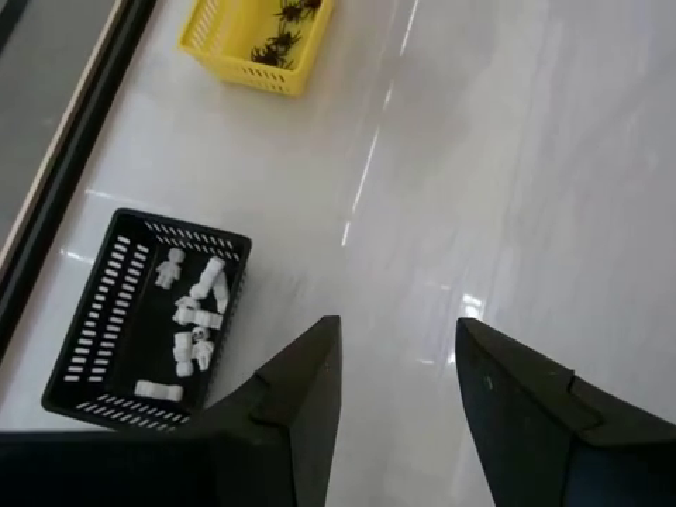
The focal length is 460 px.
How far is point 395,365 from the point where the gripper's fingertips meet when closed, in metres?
0.273

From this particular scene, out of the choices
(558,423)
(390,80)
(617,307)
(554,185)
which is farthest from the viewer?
(390,80)

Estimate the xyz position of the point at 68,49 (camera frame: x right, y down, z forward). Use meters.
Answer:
(-0.861, -0.651, 1.491)

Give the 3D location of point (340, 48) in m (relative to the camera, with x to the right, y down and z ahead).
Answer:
(0.003, -0.200, 0.447)

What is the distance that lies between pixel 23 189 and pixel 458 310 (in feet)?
4.776

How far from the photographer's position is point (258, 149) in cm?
42.6

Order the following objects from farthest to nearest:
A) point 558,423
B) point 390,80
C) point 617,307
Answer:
point 390,80, point 617,307, point 558,423

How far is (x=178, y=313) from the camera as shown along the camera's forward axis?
379 mm

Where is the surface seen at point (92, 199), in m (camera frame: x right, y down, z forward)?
(-0.224, -0.049, 0.425)

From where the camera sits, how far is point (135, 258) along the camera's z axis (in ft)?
1.271

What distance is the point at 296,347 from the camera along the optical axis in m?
0.087

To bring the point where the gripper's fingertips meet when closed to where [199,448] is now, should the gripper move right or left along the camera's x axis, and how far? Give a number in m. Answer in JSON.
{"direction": "left", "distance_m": 0.026}

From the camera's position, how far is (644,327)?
363 mm

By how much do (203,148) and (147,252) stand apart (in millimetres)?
109

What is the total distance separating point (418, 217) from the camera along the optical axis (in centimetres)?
39.9

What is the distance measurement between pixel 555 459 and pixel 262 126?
1.350 ft

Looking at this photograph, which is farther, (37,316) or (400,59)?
(400,59)

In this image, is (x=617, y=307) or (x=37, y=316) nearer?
(x=617, y=307)

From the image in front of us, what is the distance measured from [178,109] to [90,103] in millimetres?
80

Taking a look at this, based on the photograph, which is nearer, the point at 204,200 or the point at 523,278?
the point at 523,278

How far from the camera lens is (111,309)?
1.219 ft

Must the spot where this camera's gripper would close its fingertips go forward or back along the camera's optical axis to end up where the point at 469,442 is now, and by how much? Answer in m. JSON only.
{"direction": "forward", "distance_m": 0.243}

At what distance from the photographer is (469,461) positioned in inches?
13.74

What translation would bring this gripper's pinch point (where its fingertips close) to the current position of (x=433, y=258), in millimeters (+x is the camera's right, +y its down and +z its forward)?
(67, -16, 281)

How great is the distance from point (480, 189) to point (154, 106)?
31.8 cm

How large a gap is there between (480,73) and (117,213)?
344 mm

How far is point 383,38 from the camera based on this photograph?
1.462 ft
